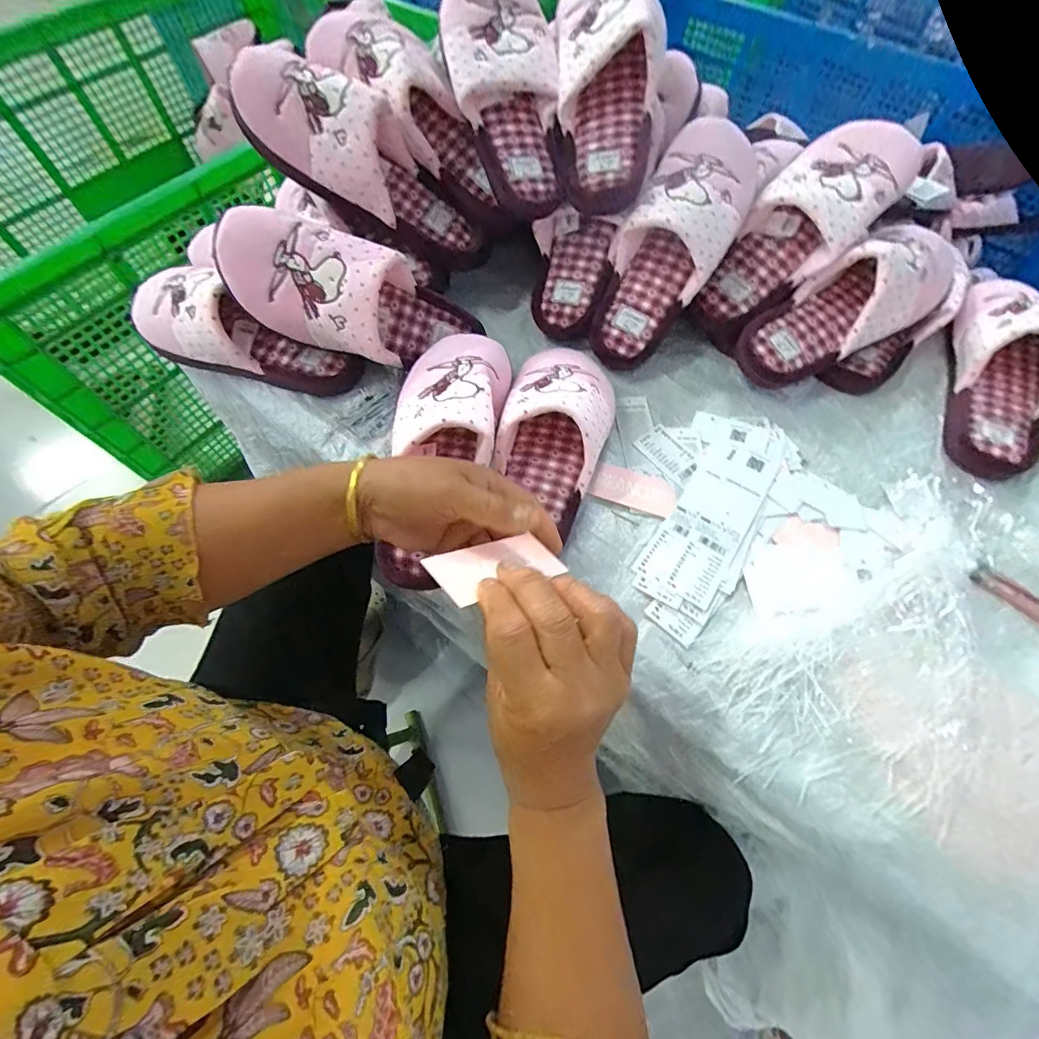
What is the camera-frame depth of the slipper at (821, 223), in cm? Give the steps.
Edge pixels: (698, 327), (906, 129)
Real size parallel to the image plane ≈ 30.5 cm
Apparent size = √((906 - 698)² + (327 - 129)²) = 287 px
Focal length ≈ 470 px
Depth = focal length · real size / apparent size = 470 · 30.5 / 287 = 49.9 cm
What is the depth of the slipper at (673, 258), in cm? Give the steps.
Edge pixels: (738, 126), (600, 360)
Real size parallel to the image plane ≈ 28.6 cm
Apparent size = √((738 - 600)² + (360 - 126)²) = 272 px
Depth = focal length · real size / apparent size = 470 · 28.6 / 272 = 49.4 cm
